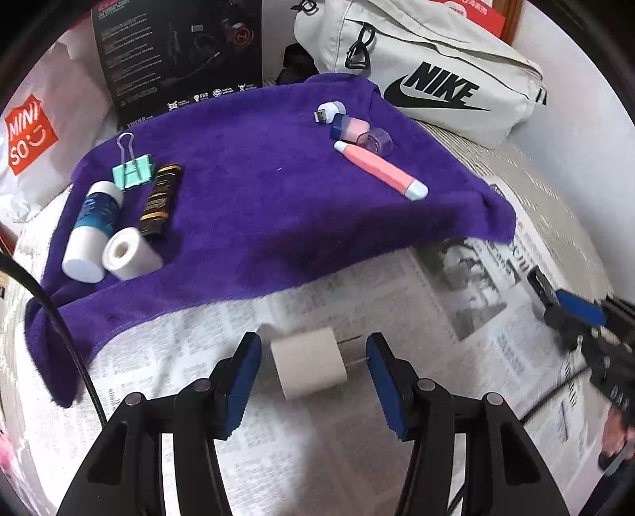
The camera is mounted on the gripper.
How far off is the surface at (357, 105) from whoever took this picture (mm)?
About 224 millimetres.

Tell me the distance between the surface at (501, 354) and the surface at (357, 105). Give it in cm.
Looks like 27.6 centimetres.

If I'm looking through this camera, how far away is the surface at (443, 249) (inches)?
I'd say 6.3 inches.

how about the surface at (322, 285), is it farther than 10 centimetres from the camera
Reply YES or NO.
YES

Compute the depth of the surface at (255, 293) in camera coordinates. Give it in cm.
About 13.1 centimetres.

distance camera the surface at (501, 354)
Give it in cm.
It's roughly 12.4 centimetres from the lens.

